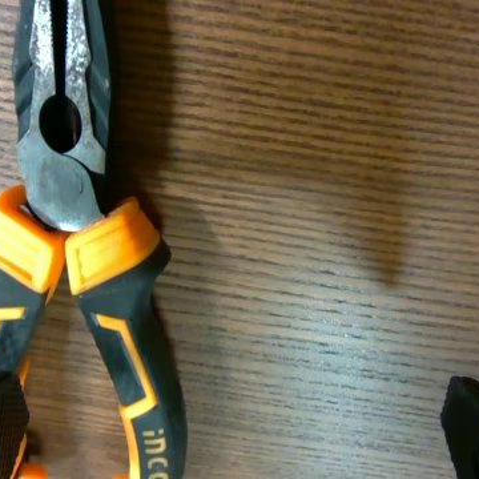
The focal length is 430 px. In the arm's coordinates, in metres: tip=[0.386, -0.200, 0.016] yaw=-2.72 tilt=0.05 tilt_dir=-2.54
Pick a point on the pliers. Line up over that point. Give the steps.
Pliers: at (43, 232)
Spot straight below the gripper: (230, 324)
Gap right in the image ≈ -0.040 m
Gap up in the image ≈ 0.035 m
Image right, in the arm's axes = (cos(yaw), sin(yaw)) = (cos(-2.72), sin(-2.72)) = (-0.912, -0.409)
Image up, in the arm's axes = (-sin(yaw), cos(yaw)) = (0.409, -0.912)
Move = gap right · image right + gap up · image up = -0.040 · (-0.912, -0.409) + 0.035 · (0.409, -0.912) = (0.051, -0.016) m
Target = tip + move = (0.386, -0.200) + (0.051, -0.016) = (0.437, -0.216) m
Distance to move = √(0.051² + (-0.016)²) = 0.053 m
Lined up to begin with (within 0.02 m)? 0.053 ≥ 0.02, so no
